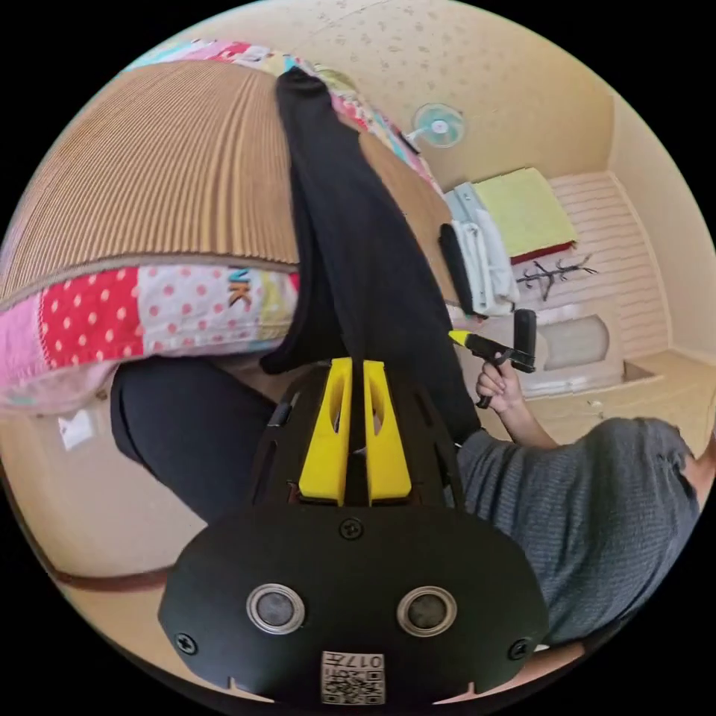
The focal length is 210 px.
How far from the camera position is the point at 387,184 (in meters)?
0.47

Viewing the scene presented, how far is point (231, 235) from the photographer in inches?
5.80

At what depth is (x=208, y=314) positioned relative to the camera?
142mm

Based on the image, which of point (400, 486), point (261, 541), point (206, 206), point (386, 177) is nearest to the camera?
point (261, 541)

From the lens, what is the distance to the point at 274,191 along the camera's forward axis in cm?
18.9

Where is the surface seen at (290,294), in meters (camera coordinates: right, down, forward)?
(-0.072, -0.071, 0.198)

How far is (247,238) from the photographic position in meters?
0.16

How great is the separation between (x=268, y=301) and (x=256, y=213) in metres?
0.10

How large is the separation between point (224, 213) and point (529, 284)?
2.46m

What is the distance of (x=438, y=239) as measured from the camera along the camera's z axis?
678 mm

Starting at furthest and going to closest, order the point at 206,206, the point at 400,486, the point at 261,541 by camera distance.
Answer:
the point at 206,206, the point at 400,486, the point at 261,541

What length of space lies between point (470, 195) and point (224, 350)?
2420 millimetres

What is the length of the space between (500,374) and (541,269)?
6.986 feet

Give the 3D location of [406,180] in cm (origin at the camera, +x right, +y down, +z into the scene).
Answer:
(16.8, -70.9, 60.7)

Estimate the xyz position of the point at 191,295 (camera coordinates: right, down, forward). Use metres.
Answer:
(-0.133, -0.054, 0.126)

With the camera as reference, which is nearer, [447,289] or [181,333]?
[181,333]

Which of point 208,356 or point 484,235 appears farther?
point 484,235

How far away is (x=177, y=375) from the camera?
146 millimetres

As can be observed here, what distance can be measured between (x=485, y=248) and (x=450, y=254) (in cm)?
13.4

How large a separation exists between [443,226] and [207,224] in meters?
0.80

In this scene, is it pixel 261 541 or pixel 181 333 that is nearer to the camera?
pixel 261 541

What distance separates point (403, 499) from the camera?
0.198 feet

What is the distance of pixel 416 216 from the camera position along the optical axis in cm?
56.6
